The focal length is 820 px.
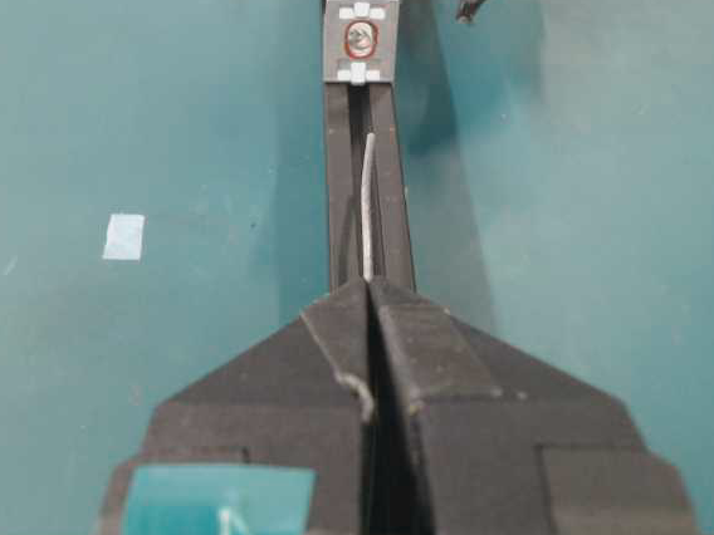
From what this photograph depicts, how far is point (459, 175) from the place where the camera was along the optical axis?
265 millimetres

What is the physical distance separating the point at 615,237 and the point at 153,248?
13.9 cm

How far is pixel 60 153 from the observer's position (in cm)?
25.9

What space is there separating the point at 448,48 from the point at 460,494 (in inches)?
10.06

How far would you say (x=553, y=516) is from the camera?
71 millimetres

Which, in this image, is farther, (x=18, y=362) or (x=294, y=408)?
(x=18, y=362)

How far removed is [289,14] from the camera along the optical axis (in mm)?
313

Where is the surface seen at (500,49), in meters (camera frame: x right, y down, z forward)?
(0.054, -0.082, 0.308)

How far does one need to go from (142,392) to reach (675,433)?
0.449 ft

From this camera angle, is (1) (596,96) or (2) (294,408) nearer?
(2) (294,408)

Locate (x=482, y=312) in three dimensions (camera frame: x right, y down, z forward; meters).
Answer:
(0.035, 0.013, 0.231)

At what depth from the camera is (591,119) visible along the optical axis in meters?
0.285

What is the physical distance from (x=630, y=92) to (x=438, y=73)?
6.9 centimetres

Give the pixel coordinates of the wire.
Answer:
(367, 209)

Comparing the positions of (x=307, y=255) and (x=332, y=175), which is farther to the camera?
(x=307, y=255)

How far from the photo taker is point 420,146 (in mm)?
272

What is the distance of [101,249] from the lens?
0.236 meters

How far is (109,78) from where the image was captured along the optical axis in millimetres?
284
